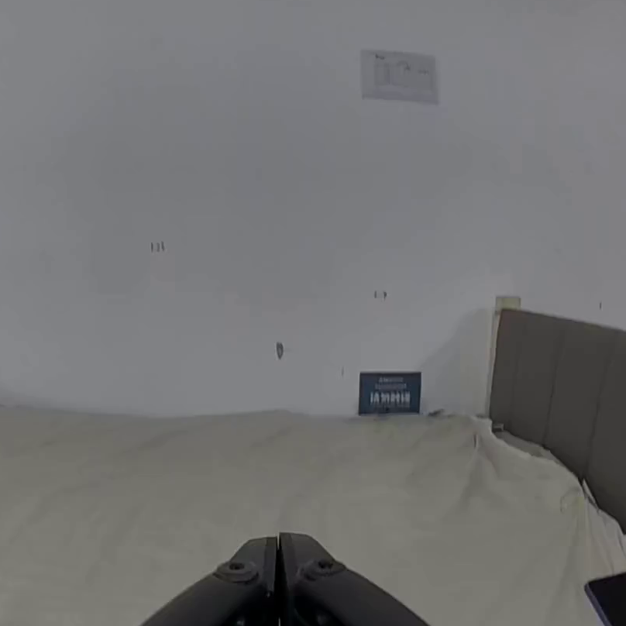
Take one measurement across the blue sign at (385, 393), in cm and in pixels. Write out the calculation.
Physical size ≈ 17.5 cm
Endpoints: (359, 393), (420, 393)
Size in the image = 420 - 359 = 61 px
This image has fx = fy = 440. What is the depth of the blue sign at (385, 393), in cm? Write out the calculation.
Distance from the camera = focal length × physical size / size in the image = 440 × 17.5 / 61 = 126.2 cm
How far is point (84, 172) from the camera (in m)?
1.11
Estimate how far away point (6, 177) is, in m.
1.11
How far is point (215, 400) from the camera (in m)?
1.21
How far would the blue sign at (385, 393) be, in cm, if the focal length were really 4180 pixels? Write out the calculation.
Distance from the camera = focal length × physical size / size in the image = 4180 × 17.5 / 61 = 1199.2 cm
